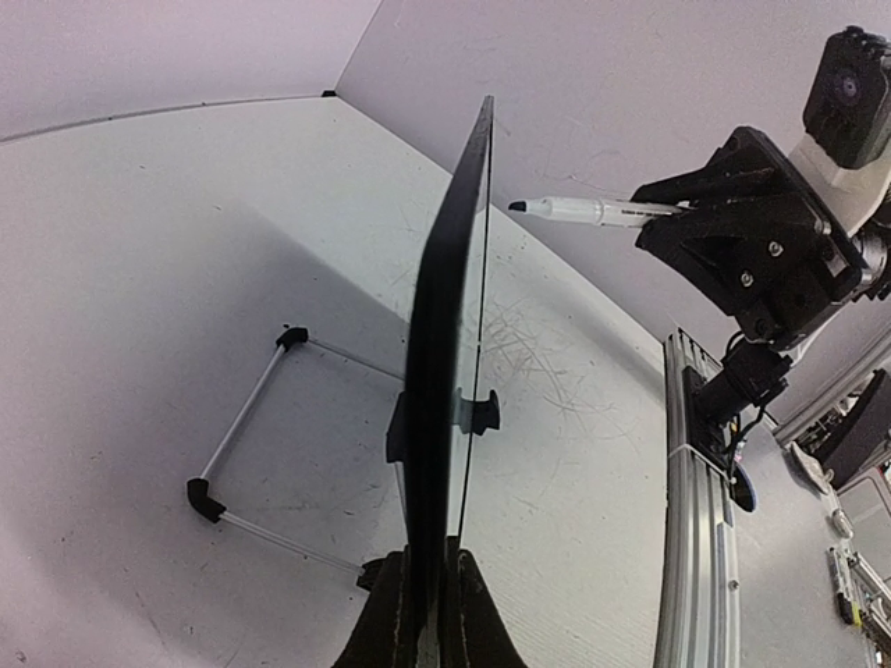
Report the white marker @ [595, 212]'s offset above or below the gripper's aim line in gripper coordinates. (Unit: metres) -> 0.054 m up
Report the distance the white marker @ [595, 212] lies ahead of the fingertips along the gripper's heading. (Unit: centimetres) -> 10.1 cm
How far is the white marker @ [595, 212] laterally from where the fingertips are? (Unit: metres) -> 0.058 m right
